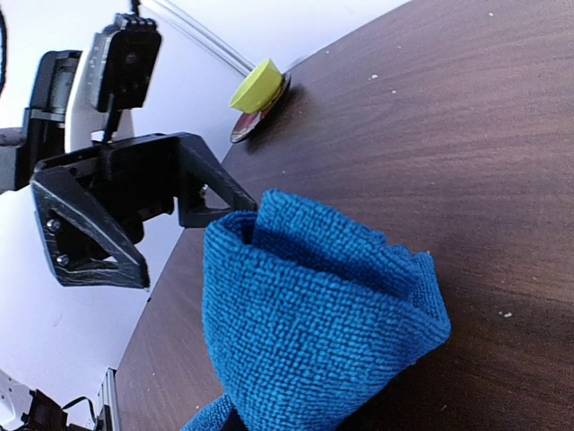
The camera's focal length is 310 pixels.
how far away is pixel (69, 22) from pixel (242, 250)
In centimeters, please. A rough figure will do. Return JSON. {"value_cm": 72}
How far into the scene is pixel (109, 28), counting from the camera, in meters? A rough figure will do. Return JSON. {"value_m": 0.12}
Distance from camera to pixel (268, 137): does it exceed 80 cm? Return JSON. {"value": false}
